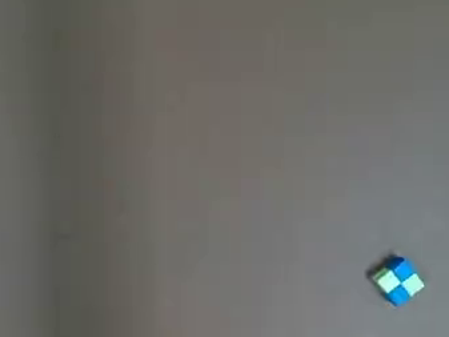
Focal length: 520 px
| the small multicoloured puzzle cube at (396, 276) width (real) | 4.2 cm |
